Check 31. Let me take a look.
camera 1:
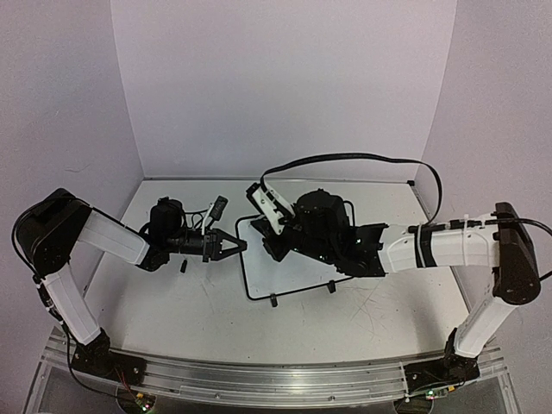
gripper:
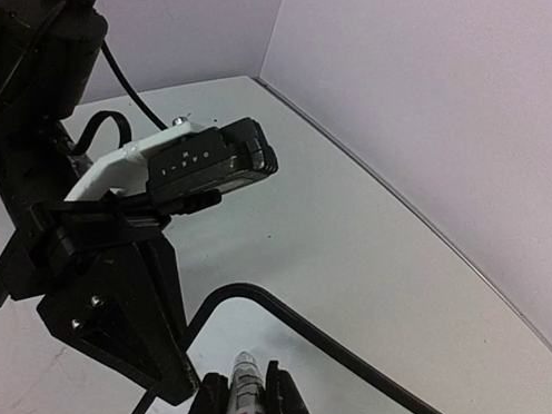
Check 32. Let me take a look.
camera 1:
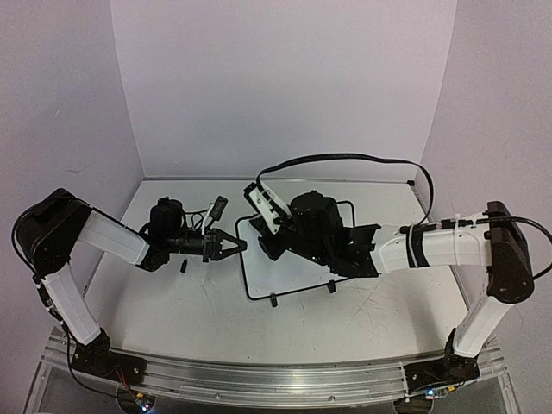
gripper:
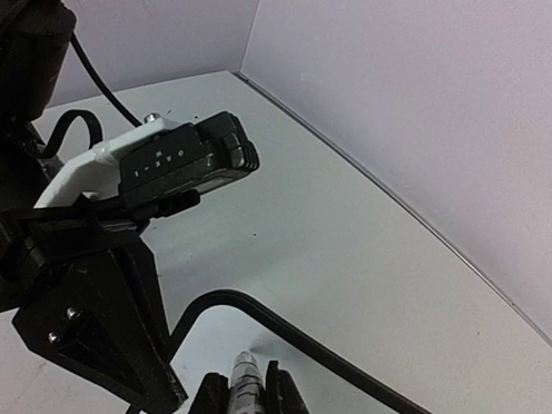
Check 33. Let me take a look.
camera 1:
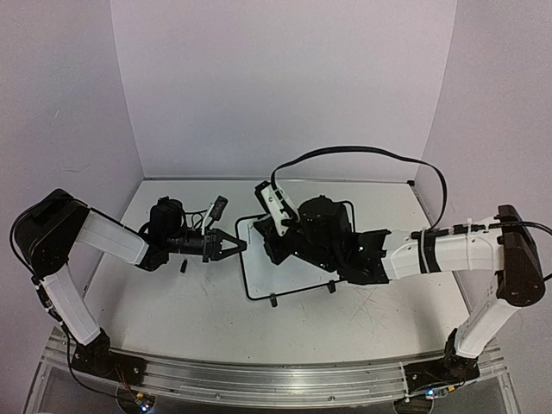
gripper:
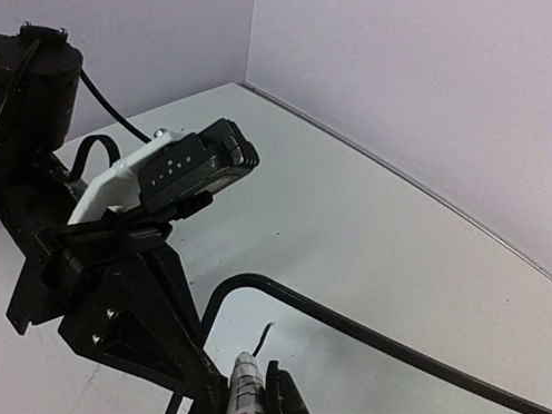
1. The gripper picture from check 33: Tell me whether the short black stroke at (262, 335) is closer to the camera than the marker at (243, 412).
no
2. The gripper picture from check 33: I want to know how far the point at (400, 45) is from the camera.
546 millimeters
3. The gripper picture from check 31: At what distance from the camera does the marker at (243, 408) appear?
77 millimeters
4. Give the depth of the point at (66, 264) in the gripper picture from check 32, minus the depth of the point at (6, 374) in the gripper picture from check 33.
-137 millimeters
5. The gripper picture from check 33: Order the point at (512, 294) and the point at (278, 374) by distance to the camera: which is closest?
the point at (278, 374)
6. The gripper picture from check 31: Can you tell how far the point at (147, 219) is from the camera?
197 millimeters
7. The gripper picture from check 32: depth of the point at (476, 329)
441 millimeters
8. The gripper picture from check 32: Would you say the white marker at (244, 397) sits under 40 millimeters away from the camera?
no
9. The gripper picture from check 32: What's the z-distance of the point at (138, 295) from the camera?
165 millimeters
